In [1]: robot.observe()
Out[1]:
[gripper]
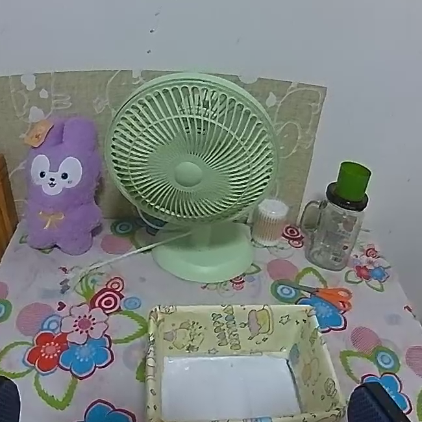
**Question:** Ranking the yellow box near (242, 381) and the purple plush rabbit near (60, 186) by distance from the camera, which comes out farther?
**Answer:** The purple plush rabbit, I'd say.

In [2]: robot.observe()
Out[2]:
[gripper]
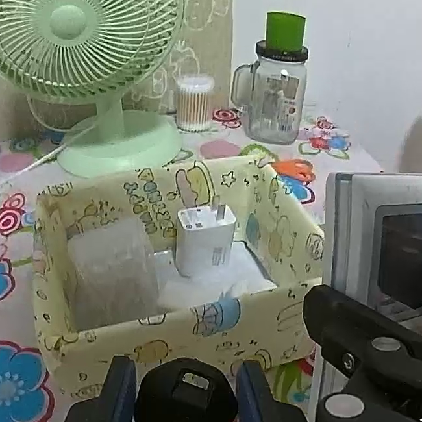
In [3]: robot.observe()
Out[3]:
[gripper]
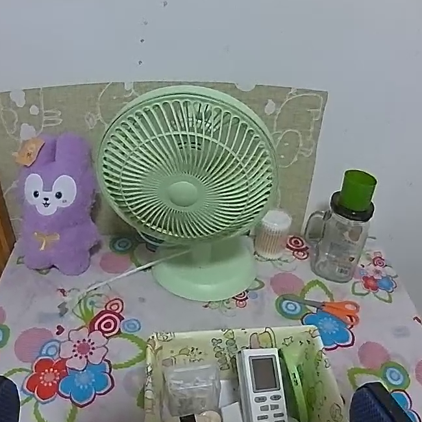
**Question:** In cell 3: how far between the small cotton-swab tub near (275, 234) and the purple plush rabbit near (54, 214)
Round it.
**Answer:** Roughly 36cm in a straight line.

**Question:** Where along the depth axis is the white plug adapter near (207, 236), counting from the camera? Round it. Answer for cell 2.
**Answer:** It's about 33cm away.

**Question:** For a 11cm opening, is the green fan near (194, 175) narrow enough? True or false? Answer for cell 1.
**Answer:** false

